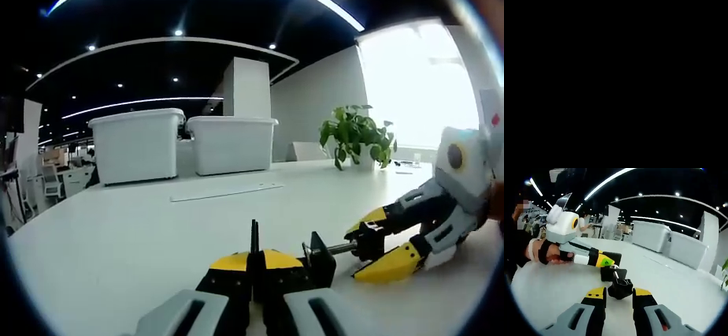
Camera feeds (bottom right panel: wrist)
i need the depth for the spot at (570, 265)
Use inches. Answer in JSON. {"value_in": 6.4}
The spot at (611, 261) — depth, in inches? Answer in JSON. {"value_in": 6.9}
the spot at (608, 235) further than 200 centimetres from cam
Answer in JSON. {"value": true}
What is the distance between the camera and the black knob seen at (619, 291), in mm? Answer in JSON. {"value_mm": 90}
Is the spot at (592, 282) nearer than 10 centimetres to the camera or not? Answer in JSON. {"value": false}
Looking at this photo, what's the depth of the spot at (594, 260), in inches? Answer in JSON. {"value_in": 5.9}
